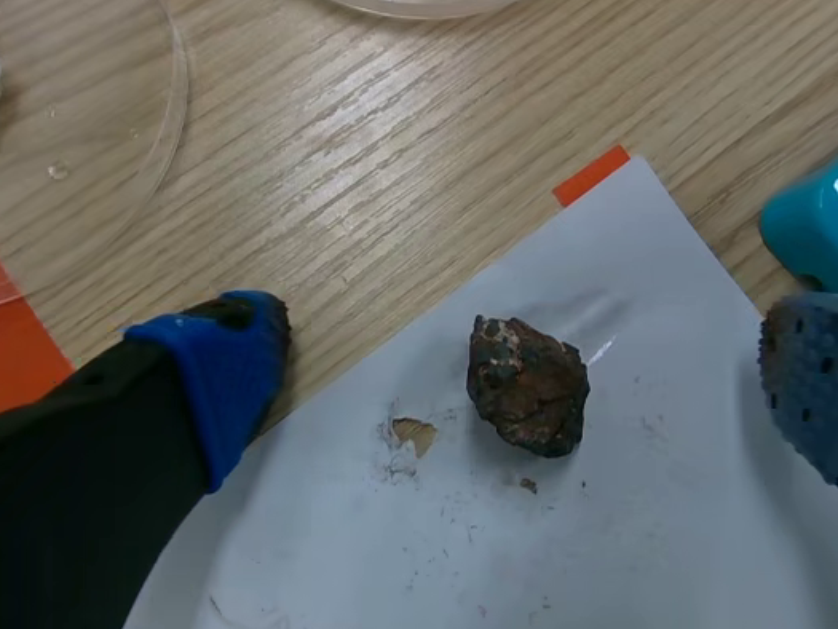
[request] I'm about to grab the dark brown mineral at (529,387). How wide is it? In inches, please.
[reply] 0.8 in
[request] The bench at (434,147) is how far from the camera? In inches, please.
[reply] 5.2 in
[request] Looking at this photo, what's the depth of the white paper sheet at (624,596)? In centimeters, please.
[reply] 11.7 cm
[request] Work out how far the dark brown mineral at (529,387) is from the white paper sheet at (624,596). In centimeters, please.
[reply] 4.7 cm
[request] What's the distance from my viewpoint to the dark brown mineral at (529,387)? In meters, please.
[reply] 0.104 m
